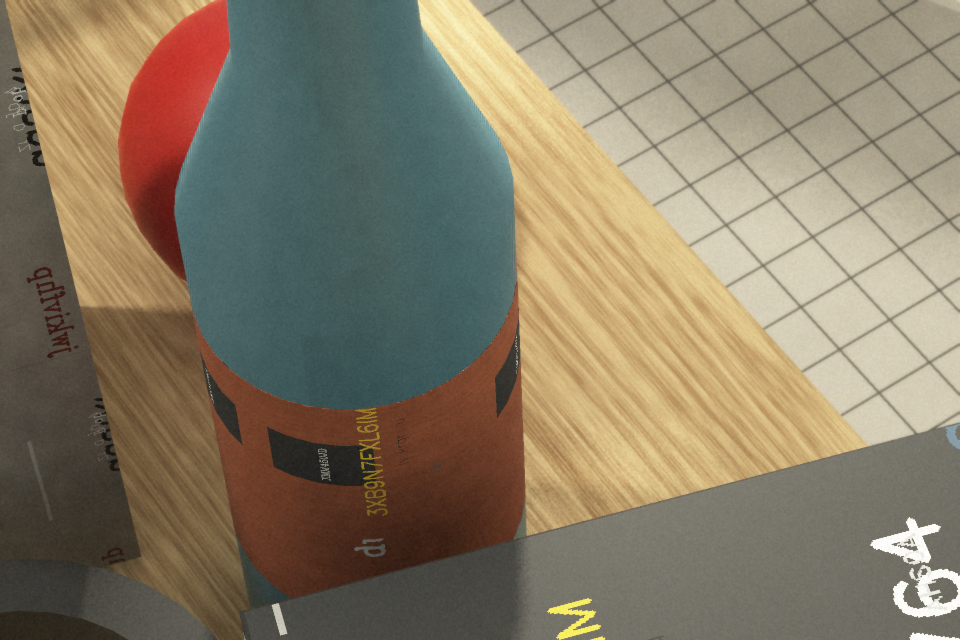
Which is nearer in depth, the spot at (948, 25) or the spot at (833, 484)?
The spot at (833, 484) is closer to the camera.
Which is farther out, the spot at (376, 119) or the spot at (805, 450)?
The spot at (805, 450) is deeper.
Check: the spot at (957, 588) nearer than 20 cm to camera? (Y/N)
N
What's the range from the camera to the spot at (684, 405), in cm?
About 65.9 cm.
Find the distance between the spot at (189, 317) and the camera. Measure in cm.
The depth is 67.8 cm.
